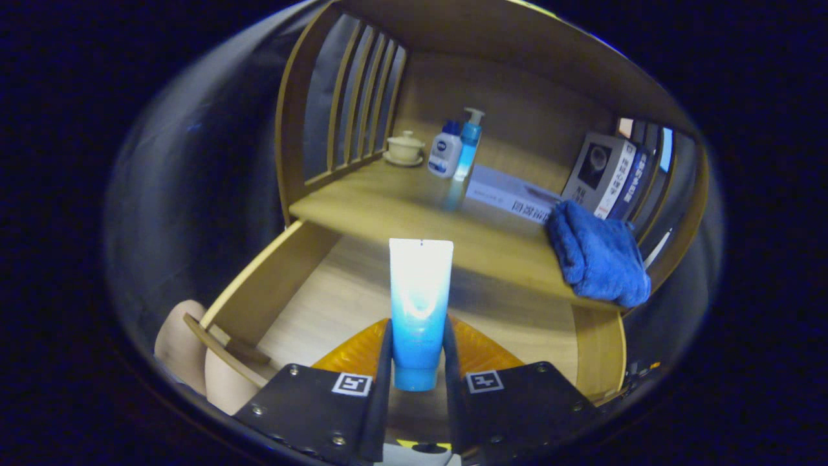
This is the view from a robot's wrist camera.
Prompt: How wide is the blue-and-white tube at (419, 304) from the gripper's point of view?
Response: 3.3 cm

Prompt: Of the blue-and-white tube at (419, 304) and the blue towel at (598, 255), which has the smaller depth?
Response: The blue-and-white tube

